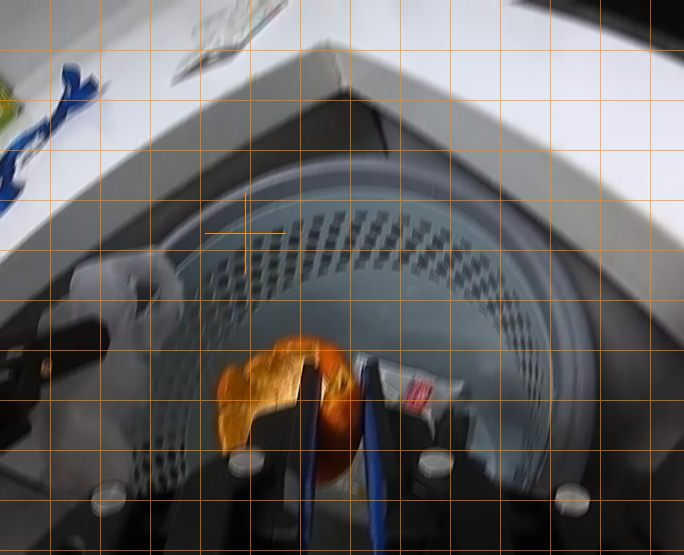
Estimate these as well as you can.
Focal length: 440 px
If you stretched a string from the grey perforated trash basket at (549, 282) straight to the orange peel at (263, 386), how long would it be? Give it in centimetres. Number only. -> 12.1
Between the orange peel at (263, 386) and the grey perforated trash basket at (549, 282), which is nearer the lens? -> orange peel
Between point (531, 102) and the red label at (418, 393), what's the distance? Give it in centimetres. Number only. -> 25.8
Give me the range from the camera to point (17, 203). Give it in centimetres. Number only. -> 26.4
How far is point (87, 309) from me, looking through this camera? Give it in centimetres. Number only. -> 17.8
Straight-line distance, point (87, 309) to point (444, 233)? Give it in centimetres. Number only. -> 19.5
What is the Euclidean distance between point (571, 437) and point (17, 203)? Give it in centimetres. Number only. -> 37.2
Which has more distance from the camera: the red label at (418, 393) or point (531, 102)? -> red label at (418, 393)
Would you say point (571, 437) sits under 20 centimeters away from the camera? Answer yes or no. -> yes
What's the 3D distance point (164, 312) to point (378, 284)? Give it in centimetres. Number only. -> 16.3
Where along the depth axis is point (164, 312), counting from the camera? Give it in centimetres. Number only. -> 21.1
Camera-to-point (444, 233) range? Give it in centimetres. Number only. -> 24.9
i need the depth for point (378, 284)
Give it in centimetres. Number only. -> 32.4
